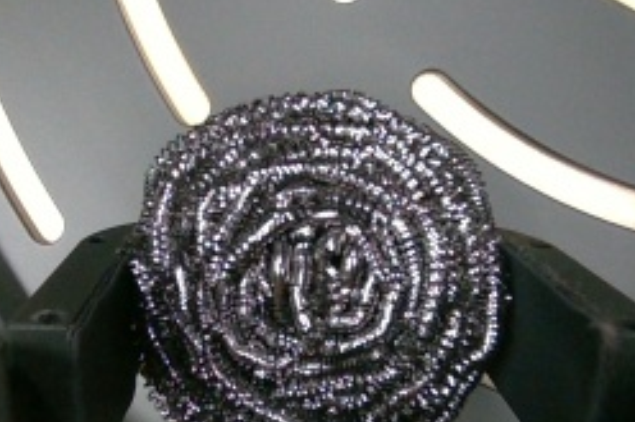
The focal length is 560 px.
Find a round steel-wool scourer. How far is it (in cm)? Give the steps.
Position in the image: (318, 267)
Edges: (144, 305), (498, 265)
Size in the image = sqrt((498 - 144)**2 + (305 - 265)**2) = 356 px
Actual size ~ 5.1 cm
Depth = focal length * actual size / size in the image = 560 * 5.1 / 356 = 8.0 cm
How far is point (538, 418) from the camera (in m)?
0.078
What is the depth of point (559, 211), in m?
0.114
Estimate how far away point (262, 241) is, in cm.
7.7
